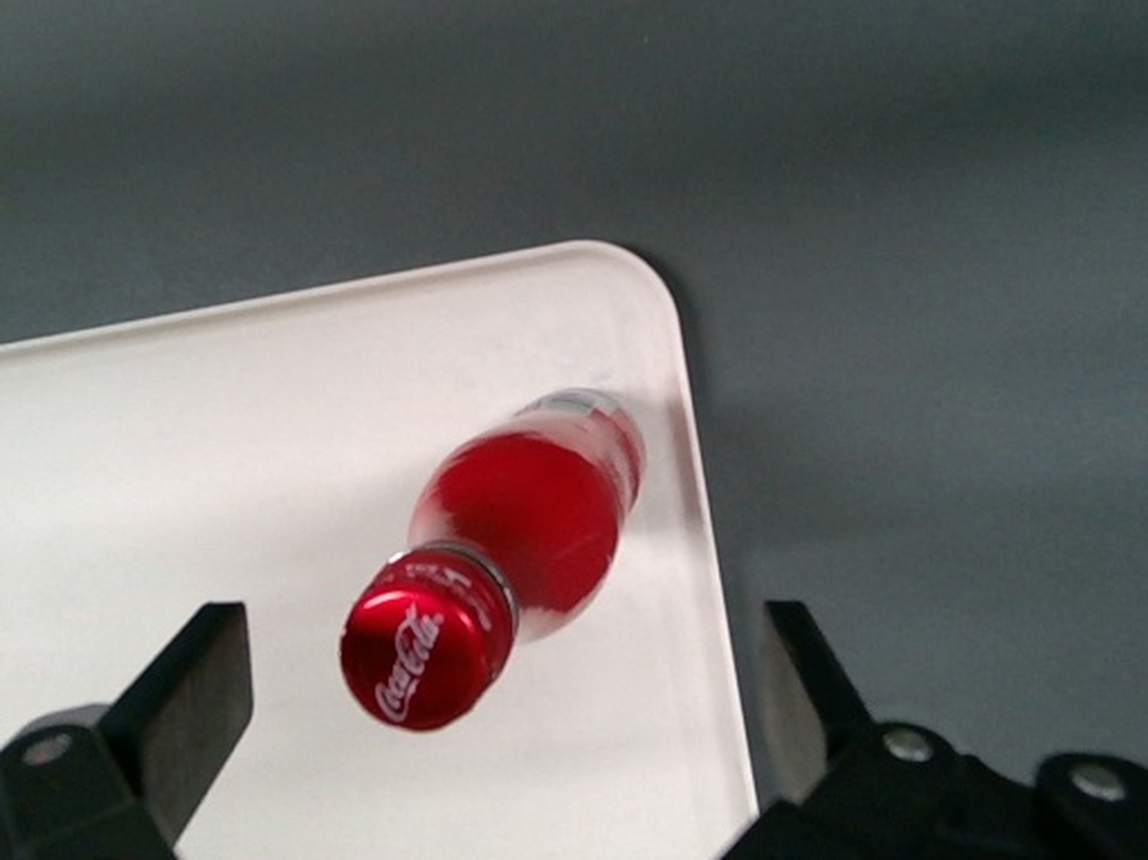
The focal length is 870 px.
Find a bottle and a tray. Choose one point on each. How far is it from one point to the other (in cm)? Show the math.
Bottle: at (517, 522), depth ≈ 19.9 cm
Tray: at (37, 501), depth ≈ 35.8 cm
Gap across the image ≈ 20.8 cm
Depth gap = 35.8 - 19.9 = 15.9 cm
Straight-line distance = √(gap across the image² + depth gap²) = √(20.8² + 15.9²) = 26.2 cm
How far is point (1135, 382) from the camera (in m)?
0.301
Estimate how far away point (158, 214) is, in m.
0.351
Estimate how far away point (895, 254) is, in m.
0.312
